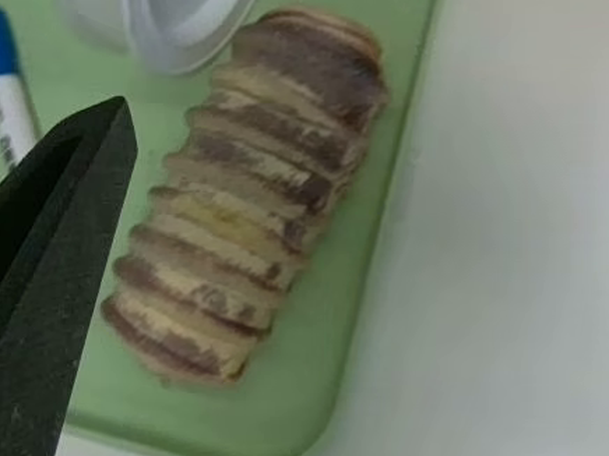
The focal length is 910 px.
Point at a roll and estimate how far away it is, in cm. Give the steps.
Pixel: (252, 194)
Endpoints: (147, 369), (342, 19)
Size in the image = √((342 − 147)² + (369 − 19)²) = 401 px
Physical size ≈ 15.1 cm
Distance = focal length × physical size / size in the image = 910 × 15.1 / 401 = 34.3 cm
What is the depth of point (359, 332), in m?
0.355
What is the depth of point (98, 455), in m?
0.352
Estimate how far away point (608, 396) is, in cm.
33.7
